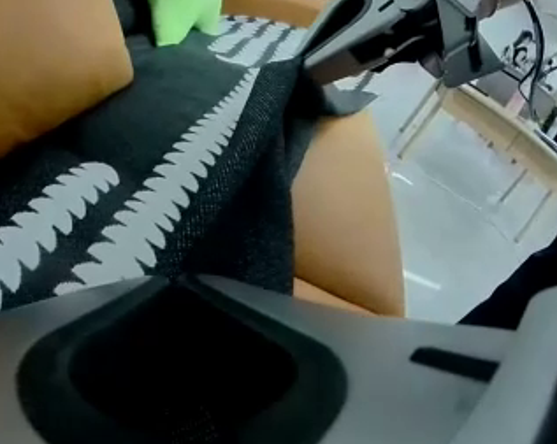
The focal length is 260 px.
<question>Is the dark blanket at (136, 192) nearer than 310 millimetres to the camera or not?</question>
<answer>yes</answer>
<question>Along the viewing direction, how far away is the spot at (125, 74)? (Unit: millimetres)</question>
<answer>270</answer>
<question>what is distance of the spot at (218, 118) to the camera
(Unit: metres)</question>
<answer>0.30</answer>
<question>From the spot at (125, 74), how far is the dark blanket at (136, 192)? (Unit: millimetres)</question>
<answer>197</answer>
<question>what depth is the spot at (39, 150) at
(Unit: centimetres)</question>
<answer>17</answer>
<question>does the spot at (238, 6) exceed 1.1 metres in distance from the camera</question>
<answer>no</answer>
